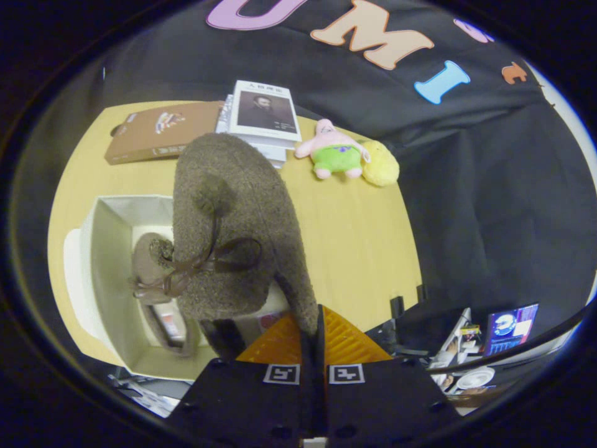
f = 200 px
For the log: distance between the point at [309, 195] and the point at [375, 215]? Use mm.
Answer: Approximately 249 mm.
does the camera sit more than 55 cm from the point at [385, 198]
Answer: yes
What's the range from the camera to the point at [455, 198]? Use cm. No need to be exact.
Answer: Around 85 cm.
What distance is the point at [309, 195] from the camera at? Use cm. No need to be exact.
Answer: 53 cm or so.
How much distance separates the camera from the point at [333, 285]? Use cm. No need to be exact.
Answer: Around 47 cm.
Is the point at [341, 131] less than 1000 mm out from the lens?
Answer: yes
